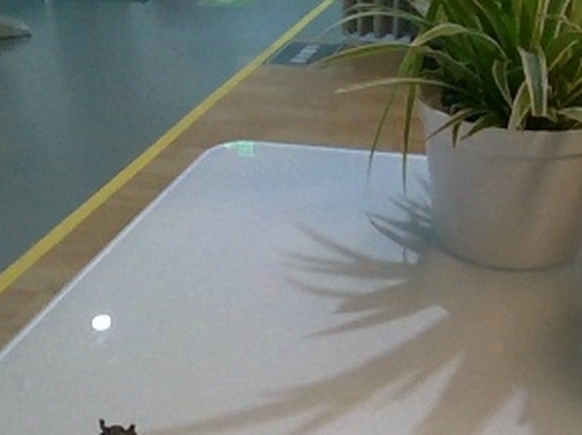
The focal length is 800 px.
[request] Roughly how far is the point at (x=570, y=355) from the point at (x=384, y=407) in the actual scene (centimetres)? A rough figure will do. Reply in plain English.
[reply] Taking depth into account, the point at (x=570, y=355) and the point at (x=384, y=407) are 15 centimetres apart.
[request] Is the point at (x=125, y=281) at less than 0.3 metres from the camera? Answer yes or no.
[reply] no
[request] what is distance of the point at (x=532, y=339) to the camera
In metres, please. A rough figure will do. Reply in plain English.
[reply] In this image, the depth of the point at (x=532, y=339) is roughly 0.57 metres.
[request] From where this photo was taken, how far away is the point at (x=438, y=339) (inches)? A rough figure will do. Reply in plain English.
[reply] The range from the camera to the point at (x=438, y=339) is 23 inches.
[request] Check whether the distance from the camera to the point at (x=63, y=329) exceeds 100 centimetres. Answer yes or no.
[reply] no
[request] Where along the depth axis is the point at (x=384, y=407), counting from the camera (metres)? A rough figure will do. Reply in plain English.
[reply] The camera sees the point at (x=384, y=407) at a depth of 0.52 metres.
